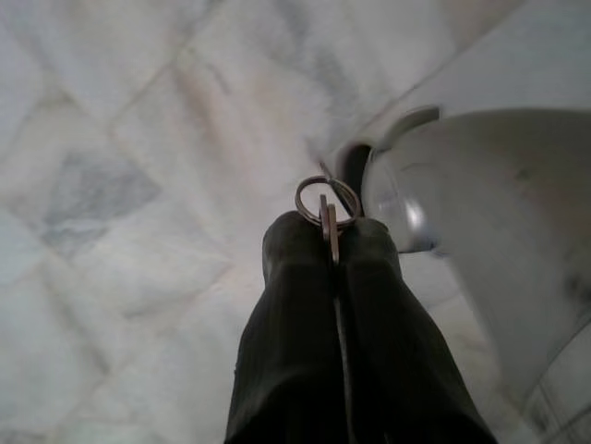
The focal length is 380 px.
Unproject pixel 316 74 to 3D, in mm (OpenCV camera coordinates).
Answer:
(28, -224, 571)

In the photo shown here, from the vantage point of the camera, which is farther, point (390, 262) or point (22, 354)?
point (22, 354)

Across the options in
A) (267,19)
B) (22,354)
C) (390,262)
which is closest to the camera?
(390,262)

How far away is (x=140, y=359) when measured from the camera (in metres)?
0.737

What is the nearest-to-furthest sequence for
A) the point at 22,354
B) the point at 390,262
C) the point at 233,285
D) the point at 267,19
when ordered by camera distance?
the point at 390,262, the point at 267,19, the point at 233,285, the point at 22,354

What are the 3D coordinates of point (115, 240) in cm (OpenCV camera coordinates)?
(-32.3, 3.5, 66.3)

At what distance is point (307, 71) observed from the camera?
1.872 feet

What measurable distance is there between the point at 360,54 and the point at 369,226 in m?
0.536

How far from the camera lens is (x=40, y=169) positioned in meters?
0.639

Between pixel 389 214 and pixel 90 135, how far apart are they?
54.9 cm

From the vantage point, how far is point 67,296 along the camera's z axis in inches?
27.91

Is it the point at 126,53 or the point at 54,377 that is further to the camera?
the point at 54,377

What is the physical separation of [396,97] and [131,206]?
472mm

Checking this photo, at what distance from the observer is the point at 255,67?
57.5cm

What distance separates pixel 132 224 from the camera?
2.139 ft

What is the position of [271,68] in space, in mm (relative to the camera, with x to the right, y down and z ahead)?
(-41, -234, 573)

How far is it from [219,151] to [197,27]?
0.614 ft

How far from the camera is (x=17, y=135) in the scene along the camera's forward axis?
2.053ft

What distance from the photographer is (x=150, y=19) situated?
56.8cm

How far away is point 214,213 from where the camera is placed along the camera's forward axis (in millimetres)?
636

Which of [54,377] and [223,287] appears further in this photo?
[54,377]

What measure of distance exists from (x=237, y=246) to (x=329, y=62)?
33.1 cm

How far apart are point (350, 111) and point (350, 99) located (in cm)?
1.8
